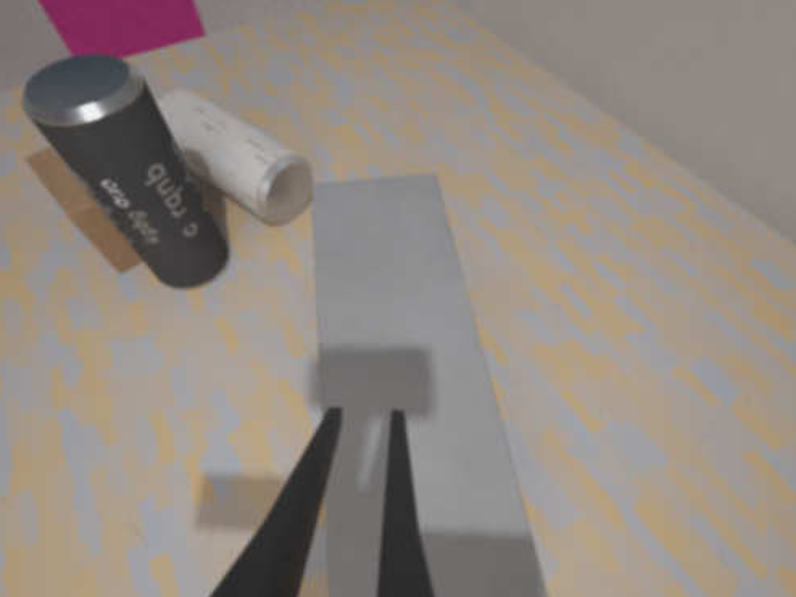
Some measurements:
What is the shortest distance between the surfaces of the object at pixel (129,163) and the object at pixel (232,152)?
25 millimeters

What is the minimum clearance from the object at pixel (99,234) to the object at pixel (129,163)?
10 millimeters

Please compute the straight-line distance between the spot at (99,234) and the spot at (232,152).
102 millimeters

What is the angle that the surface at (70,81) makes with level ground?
0 degrees

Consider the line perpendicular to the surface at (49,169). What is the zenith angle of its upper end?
0 degrees

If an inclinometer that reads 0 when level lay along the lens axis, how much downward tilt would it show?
56 degrees

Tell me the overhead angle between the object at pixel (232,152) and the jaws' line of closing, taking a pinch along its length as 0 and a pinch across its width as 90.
36 degrees

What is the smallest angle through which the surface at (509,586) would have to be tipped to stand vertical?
90 degrees

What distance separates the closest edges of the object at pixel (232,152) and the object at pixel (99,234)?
65 millimeters

